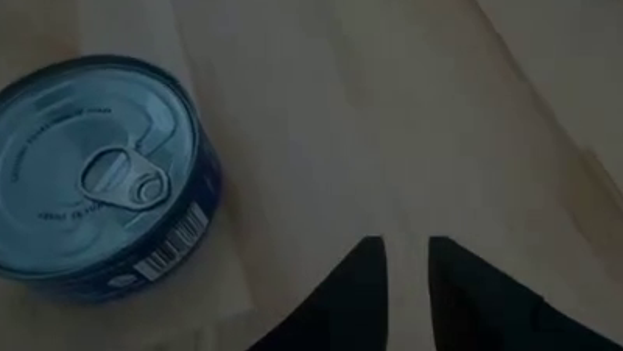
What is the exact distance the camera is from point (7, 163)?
0.178 m

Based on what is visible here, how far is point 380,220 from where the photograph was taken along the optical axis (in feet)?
0.607

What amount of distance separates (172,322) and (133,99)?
0.259 ft

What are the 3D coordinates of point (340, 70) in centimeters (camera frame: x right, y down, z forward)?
(1.3, -4.6, 22.1)

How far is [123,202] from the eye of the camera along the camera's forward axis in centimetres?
16.6

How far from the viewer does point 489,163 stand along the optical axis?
0.192 meters

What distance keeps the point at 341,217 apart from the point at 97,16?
0.530ft

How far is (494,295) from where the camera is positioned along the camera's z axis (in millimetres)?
73

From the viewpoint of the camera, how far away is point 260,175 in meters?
0.200

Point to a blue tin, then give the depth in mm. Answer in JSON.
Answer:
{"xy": [75, 180], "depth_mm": 171}

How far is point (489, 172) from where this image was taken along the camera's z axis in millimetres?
189

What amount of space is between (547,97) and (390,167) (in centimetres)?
7.5

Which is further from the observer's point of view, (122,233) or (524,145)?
(524,145)

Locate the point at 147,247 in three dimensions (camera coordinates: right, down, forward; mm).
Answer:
(-51, 22, 163)

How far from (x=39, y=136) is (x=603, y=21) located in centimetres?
23.9

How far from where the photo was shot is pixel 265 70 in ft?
0.740

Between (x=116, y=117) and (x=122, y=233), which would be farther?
(x=116, y=117)

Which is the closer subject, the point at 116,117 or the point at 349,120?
the point at 116,117
